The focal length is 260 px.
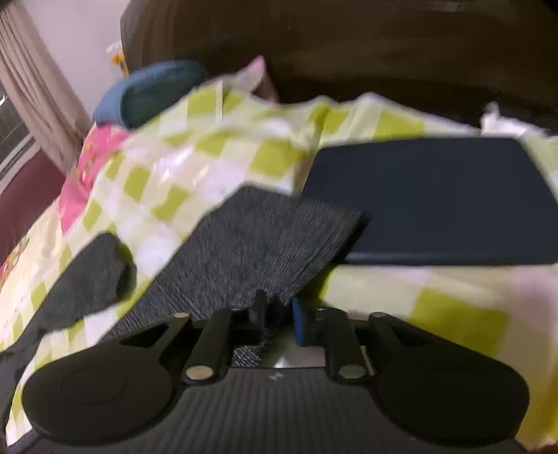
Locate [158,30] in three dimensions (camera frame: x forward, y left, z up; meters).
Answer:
(0.559, 0.369, 0.636)

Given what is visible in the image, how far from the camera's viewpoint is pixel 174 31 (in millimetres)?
521

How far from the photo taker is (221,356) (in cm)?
6.4

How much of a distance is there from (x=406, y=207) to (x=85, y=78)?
2.277 meters

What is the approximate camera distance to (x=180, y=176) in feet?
1.078

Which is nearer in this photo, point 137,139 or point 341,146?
point 341,146

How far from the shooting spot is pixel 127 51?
781 millimetres

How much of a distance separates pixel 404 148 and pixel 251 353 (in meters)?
0.228

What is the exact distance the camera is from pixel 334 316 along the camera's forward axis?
0.302 ft

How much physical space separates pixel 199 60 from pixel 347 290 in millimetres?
660

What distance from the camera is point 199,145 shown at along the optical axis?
333 mm

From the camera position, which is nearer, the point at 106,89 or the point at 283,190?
the point at 283,190

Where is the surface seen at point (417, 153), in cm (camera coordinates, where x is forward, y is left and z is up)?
(21.5, -13.5, 7.9)

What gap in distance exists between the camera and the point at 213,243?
8.83 inches

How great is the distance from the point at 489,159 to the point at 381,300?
167mm

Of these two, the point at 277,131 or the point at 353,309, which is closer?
the point at 353,309

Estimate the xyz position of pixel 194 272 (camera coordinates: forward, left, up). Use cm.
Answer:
(21.2, 7.1, -3.2)

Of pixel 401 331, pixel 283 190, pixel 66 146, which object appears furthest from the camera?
pixel 66 146

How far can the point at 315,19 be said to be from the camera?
0.297 m

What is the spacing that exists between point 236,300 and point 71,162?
195.7cm

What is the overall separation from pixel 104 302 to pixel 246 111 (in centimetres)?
35.4

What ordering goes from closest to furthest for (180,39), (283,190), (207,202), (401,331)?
(401,331) < (283,190) < (207,202) < (180,39)

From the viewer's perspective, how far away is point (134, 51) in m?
0.743
